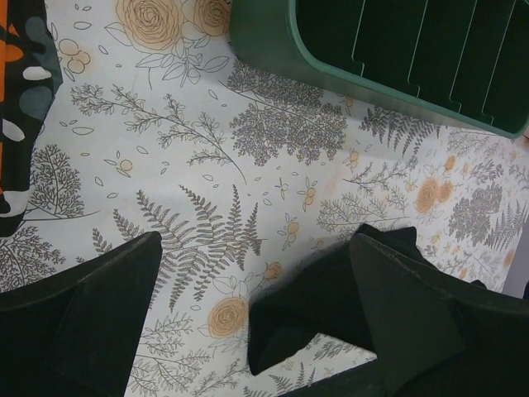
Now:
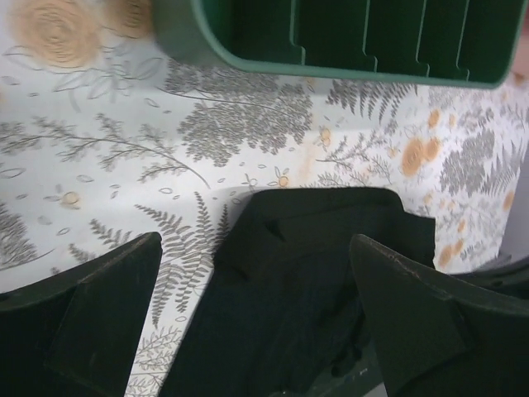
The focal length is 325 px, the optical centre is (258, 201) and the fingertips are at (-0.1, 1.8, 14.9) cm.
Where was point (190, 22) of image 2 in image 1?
[279, 20]
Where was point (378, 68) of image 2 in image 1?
[420, 96]
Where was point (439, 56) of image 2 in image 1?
[469, 98]
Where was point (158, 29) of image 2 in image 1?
[232, 31]
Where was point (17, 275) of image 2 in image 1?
[63, 228]
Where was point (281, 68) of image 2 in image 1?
[345, 75]
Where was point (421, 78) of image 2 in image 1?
[454, 113]
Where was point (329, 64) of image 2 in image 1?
[382, 82]
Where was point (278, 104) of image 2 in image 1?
[318, 120]
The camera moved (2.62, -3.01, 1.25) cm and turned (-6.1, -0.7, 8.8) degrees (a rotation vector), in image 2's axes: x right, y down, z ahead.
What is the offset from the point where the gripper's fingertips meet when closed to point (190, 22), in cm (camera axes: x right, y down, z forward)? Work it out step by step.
Match in image 1: (279, 20)
Lens distortion: small
Corrected for the turn = (279, 20) rotated by (6.1, 0.7, -8.8) degrees = (252, -30)
Parallax in x = 252 - 190 = 62 px
Pixels from centre = 252 - 258 = -6 px
Depth = (focal length × move right - pixels from centre × move ahead) / parallax = (325 × 2.62 - (-6) × 1.25) / 62 = (851.5 - (-7.5)) / 62 = 859 / 62 = 13.9 cm
Right of the camera = (x - centre x) × depth / focal length = (190 - 258) × 13.9 / 325 = -2.9 cm
Down from the camera = (y - centre y) × depth / focal length = (22 - 201) × 13.9 / 325 = -7.7 cm
Offset = (right, down, depth) - fingertips = (-2.9, -7.7, 13.9) - (-0.1, 1.8, 14.9) = (-2.8, -9.5, -1.0) cm
Between the fingers? no
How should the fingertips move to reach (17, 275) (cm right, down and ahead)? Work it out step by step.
Match in image 1: (63, 228)
Lens distortion: small
Corrected for the turn = (63, 228) rotated by (6.1, 0.7, -8.8) degrees = (74, 222)
Parallax in x = 74 - 17 = 57 px
Pixels from centre = 74 - 258 = -184 px
Depth = (focal length × move right - pixels from centre × move ahead) / parallax = (325 × 2.62 - (-184) × 1.25) / 57 = (851.5 - (-230)) / 57 = 1081.5 / 57 = 19.0 cm
Right of the camera ≈ -14.3 cm
Down from the camera ≈ 4.4 cm
Offset = (right, down, depth) - fingertips = (-14.3, 4.4, 19.0) - (-0.1, 1.8, 14.9) = (-14.2, 2.6, 4.1) cm
Between the fingers? no
